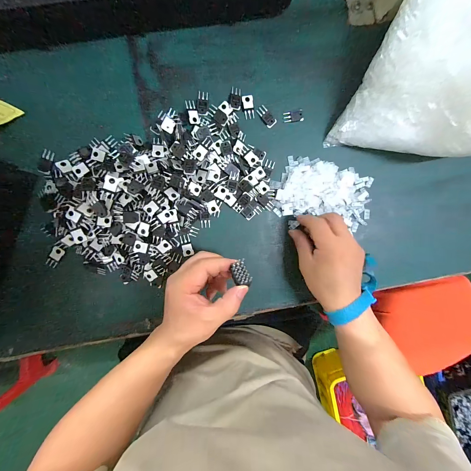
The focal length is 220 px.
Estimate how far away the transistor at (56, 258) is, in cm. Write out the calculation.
Opposite edges: (60, 246), (49, 267)
Actual span ≈ 3.3 cm
Apparent span = √((60 − 49)² + (267 − 246)²) = 24 px
Depth = focal length × actual span ÷ apparent span = 220 × 3.3 ÷ 24 = 30.2 cm
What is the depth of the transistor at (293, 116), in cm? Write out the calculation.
Opposite edges: (282, 118), (302, 114)
Actual span ≈ 3.0 cm
Apparent span = √((302 − 282)² + (118 − 114)²) = 20 px
Depth = focal length × actual span ÷ apparent span = 220 × 3.0 ÷ 20 = 33.0 cm
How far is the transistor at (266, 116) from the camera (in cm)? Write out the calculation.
Opposite edges: (258, 106), (273, 126)
Actual span ≈ 3.6 cm
Apparent span = √((273 − 258)² + (126 − 106)²) = 25 px
Depth = focal length × actual span ÷ apparent span = 220 × 3.6 ÷ 25 = 31.7 cm
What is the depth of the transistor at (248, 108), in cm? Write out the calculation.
Opposite edges: (246, 95), (249, 119)
Actual span ≈ 3.5 cm
Apparent span = √((249 − 246)² + (119 − 95)²) = 24 px
Depth = focal length × actual span ÷ apparent span = 220 × 3.5 ÷ 24 = 32.1 cm
